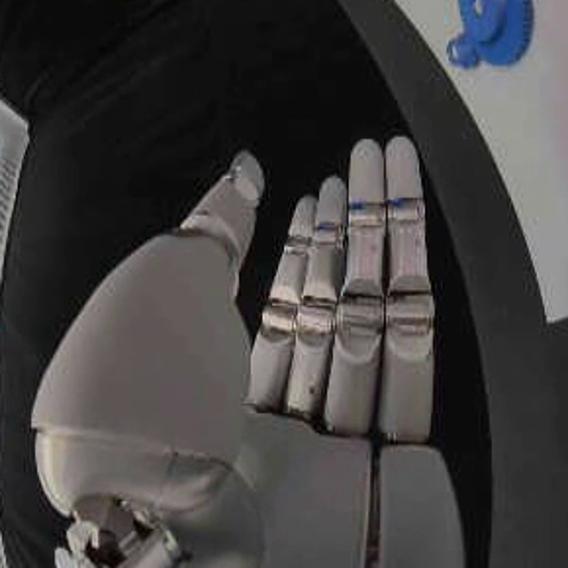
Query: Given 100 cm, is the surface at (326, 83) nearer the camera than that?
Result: yes
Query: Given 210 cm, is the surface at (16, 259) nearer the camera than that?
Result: yes
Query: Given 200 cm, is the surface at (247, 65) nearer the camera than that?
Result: yes
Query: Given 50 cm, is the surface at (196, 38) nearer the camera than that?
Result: no
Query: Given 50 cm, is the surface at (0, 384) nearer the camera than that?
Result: no
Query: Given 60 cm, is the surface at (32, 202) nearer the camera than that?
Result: no
